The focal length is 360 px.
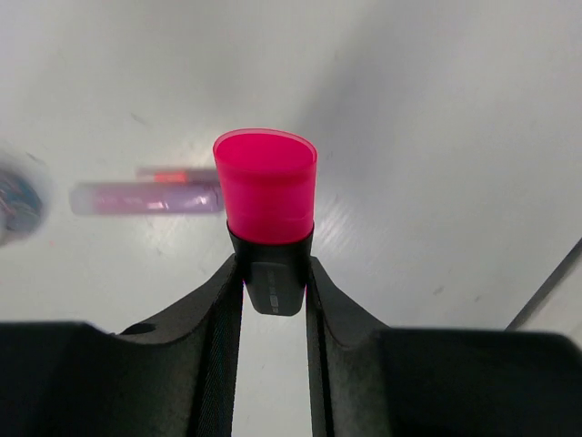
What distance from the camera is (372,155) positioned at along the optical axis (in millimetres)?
294

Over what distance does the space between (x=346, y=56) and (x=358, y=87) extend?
0.025 metres

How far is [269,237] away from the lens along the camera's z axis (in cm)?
11.1

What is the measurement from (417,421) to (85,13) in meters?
0.324

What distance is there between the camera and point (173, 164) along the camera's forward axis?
0.283m

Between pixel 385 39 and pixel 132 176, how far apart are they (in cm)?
22.6

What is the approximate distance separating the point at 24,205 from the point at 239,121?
0.174m

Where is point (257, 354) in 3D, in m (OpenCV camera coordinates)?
(-0.029, 0.122, 0.325)

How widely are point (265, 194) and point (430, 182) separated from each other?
244 mm

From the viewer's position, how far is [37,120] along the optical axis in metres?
0.269

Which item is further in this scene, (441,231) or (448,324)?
(448,324)

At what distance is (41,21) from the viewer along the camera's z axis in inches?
10.04

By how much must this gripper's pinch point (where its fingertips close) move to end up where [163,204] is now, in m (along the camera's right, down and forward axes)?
(-0.093, -0.031, 0.129)

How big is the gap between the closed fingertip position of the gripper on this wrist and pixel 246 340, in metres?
0.197

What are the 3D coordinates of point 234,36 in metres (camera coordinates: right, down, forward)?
(-0.042, -0.139, 0.267)

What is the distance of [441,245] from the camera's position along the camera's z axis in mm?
316

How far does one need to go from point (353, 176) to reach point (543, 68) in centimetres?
17.8

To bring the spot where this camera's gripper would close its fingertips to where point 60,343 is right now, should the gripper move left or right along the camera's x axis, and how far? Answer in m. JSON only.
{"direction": "left", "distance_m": 0.016}

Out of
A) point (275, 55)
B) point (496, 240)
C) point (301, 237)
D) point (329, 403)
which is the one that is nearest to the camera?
point (329, 403)

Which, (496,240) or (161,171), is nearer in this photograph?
(161,171)

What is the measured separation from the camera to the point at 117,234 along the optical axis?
0.292 m

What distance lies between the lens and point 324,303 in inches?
3.69

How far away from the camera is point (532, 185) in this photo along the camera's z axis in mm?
310

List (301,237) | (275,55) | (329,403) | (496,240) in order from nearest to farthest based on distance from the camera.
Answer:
(329,403) → (301,237) → (275,55) → (496,240)

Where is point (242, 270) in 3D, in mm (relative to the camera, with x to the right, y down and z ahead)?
(-18, 19, 134)

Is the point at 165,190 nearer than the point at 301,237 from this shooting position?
No

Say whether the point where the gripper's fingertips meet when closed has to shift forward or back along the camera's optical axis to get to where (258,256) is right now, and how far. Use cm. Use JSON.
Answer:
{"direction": "back", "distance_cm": 2.8}
